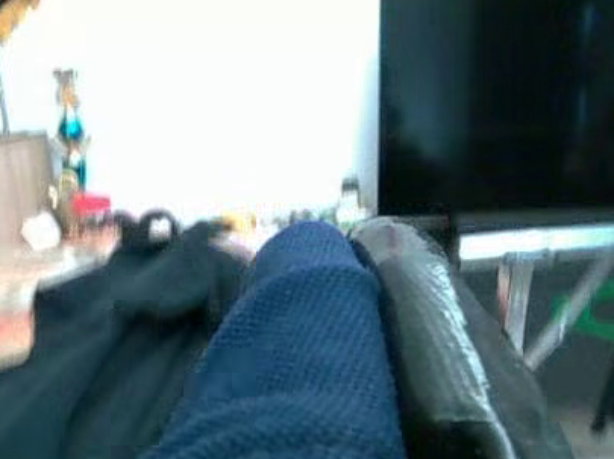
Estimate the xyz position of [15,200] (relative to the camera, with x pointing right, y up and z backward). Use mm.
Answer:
(-605, 60, -1232)

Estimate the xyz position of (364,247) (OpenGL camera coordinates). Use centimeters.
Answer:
(0.8, -0.3, -8.2)

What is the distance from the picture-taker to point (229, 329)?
0.068 m

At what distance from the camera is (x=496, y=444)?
0.213 feet

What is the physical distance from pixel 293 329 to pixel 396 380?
12 mm

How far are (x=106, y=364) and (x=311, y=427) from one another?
0.257 metres

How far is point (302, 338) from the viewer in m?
0.062

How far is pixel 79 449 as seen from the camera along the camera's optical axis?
235 mm

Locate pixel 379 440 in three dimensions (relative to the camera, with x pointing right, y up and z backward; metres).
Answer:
(0.007, -0.021, -0.060)

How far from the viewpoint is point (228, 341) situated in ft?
0.217

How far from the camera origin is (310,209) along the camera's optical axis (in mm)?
1451

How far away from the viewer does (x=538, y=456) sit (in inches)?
2.69

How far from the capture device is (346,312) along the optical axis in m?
0.066

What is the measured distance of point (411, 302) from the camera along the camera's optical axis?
2.71 inches
